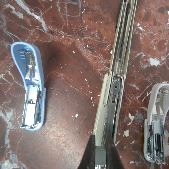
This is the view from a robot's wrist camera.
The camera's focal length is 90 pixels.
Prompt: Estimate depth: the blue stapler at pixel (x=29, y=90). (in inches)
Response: Somewhere near 5.8 inches.

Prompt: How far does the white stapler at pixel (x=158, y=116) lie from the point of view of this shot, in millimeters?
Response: I'd say 124 millimeters.

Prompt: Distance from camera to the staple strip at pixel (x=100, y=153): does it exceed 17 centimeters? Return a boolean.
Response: false

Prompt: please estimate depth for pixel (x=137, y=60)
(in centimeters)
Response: The camera is 15.5 centimeters from pixel (x=137, y=60).

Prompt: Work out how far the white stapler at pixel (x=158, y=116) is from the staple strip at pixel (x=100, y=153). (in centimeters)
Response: approx 10.7 centimeters

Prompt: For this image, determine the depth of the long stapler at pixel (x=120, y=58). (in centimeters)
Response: 13.5 centimeters.

